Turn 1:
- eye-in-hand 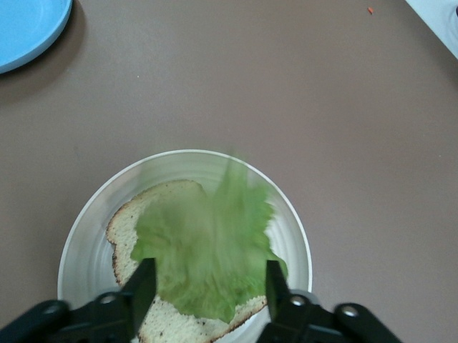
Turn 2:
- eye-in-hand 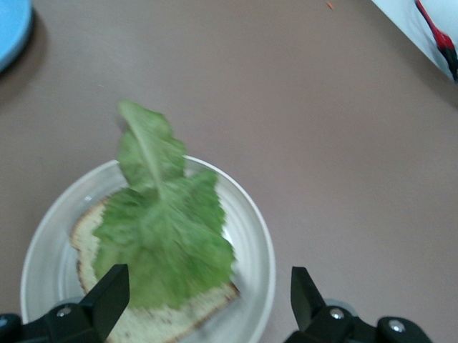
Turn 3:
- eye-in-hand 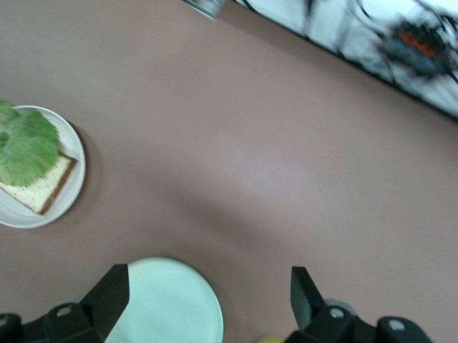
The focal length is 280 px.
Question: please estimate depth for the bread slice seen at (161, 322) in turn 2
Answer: It's about 0.220 m away.

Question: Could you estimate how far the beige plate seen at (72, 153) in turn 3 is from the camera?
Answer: About 0.456 m from the camera.

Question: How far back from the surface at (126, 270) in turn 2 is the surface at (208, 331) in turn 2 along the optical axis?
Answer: That's about 0.080 m.

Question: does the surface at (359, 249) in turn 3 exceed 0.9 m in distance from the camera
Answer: No

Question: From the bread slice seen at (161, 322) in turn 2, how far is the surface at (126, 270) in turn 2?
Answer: I get 0.098 m.

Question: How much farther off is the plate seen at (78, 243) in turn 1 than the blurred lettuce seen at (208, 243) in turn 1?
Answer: Around 0.029 m, I think.

